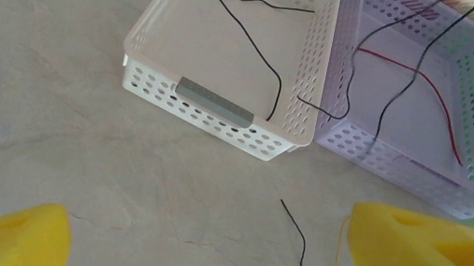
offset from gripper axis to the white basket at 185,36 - left by 2.7 cm / down by 8.3 cm
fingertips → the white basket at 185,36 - 40.1 cm
